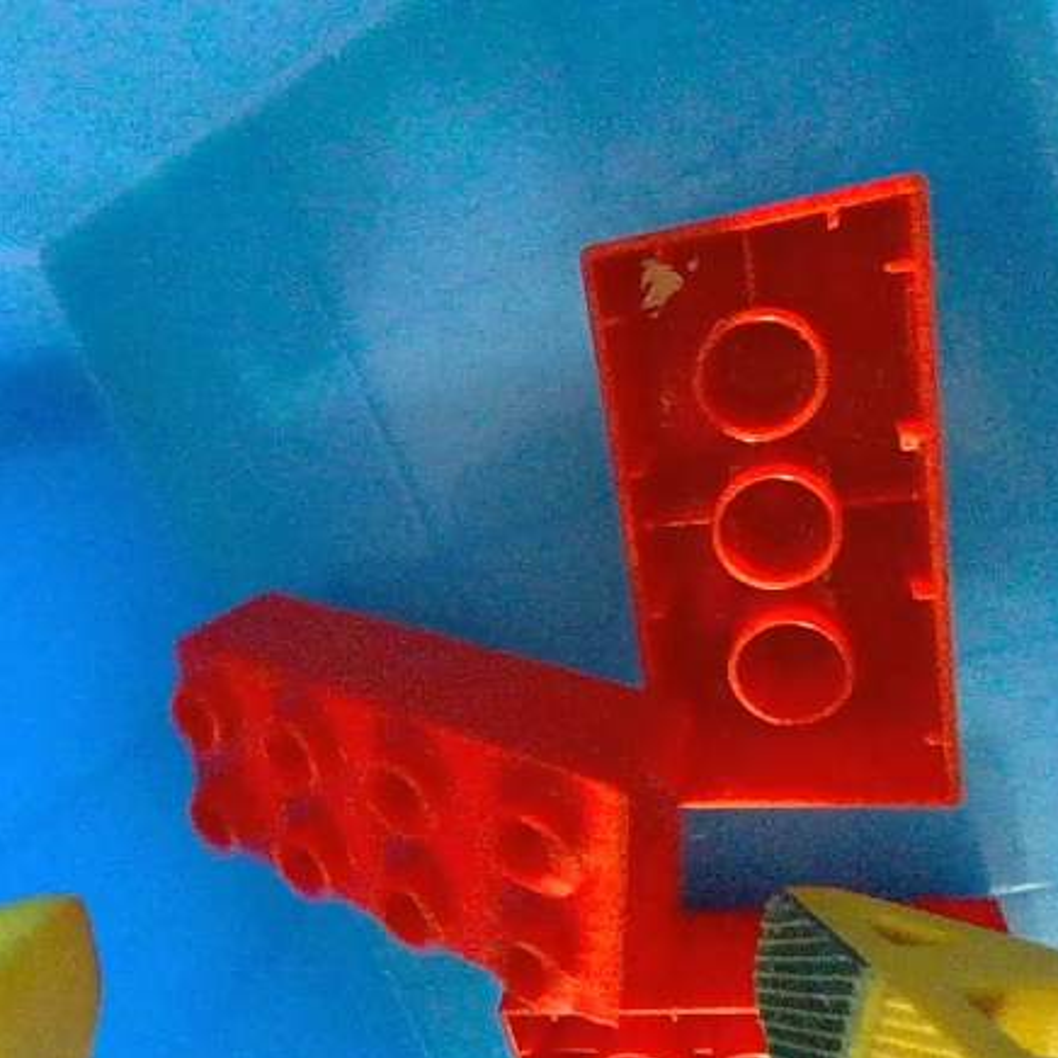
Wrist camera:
Q: Along whichever side is longest, how long is the red lego located at [768, 365] (centimetres)? Leave out the unit.
A: 6.4
Q: Let's figure out how wide the red lego located at [768, 365] is. Give it in centimetres. Leave out the unit.
A: 3.3
Q: Depth estimate for the red lego located at [768, 365], please. Give it in centimetres. Leave out the unit.
A: 10.6
